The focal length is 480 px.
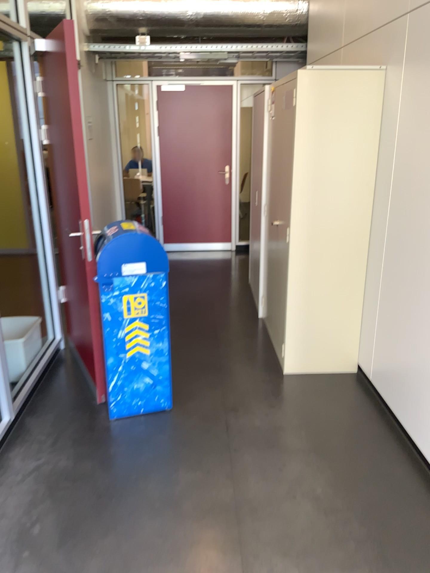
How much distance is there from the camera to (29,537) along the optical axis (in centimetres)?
197

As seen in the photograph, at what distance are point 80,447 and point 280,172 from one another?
1911 mm

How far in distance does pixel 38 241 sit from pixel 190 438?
5.56 ft

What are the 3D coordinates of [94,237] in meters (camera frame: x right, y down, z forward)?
(-0.66, -0.24, 2.64)

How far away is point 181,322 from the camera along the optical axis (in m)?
4.18

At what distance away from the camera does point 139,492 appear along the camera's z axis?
220cm

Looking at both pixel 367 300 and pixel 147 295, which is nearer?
pixel 147 295

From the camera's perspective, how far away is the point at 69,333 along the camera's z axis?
3.21 metres

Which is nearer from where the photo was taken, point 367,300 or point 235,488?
point 235,488

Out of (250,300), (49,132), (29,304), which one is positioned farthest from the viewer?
(250,300)

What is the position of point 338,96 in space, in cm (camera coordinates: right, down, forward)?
(70, -104, 273)

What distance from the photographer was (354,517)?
6.76 feet

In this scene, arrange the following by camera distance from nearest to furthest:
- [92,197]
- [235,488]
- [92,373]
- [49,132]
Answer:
1. [235,488]
2. [92,197]
3. [92,373]
4. [49,132]

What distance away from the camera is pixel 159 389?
9.10 feet

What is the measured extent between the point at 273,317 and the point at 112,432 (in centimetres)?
143

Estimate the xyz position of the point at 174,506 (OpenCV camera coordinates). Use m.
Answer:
(-0.17, 1.00, 2.12)

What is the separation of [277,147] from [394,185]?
2.29ft

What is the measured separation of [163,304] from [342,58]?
7.20ft

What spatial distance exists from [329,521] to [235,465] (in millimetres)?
527

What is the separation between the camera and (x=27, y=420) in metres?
2.74

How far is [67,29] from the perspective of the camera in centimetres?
232

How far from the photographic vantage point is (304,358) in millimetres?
3211

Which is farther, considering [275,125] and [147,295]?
[275,125]
